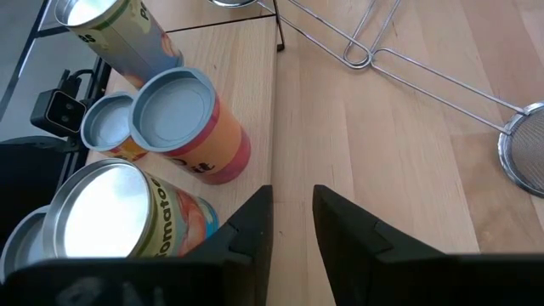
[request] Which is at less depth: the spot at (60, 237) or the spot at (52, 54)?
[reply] spot at (60, 237)
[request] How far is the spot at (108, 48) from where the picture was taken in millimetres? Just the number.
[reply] 242
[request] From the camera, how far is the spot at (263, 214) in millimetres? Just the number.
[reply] 77
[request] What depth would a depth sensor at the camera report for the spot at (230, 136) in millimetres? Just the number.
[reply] 206
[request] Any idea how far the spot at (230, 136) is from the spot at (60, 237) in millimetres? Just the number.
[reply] 118
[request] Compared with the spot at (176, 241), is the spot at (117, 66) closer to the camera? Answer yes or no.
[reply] no
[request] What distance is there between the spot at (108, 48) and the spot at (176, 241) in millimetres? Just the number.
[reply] 188
